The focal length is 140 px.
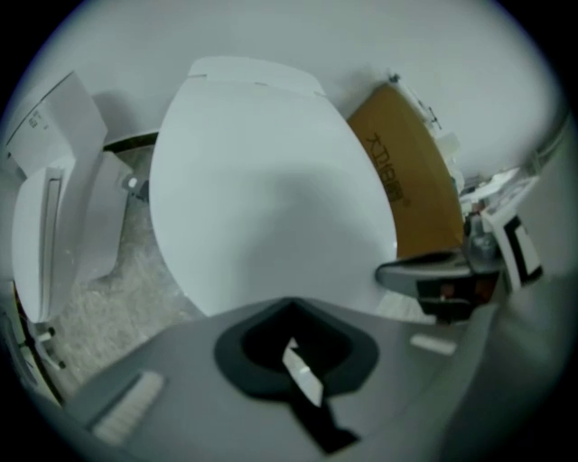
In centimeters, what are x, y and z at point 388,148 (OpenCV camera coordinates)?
(42.3, -35.5, 44.4)

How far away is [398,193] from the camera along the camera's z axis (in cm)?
44.3

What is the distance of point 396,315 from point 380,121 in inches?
62.68

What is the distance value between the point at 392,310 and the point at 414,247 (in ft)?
3.35

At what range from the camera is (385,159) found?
0.47 metres

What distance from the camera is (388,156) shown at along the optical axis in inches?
17.82

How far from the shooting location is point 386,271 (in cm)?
12.8

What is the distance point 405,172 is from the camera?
1.327 feet

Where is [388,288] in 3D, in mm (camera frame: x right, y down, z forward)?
(111, 62, 124)

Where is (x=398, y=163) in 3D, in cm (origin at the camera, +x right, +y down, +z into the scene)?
(43.9, -27.4, 42.1)

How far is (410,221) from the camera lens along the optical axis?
41.1cm

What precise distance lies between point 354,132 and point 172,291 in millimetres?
1173

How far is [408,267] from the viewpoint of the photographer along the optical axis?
10.9 centimetres

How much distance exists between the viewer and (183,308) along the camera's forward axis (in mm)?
465

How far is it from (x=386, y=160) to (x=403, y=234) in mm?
319

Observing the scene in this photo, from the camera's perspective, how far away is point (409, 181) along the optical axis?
39.6 centimetres

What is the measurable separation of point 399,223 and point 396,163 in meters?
0.24
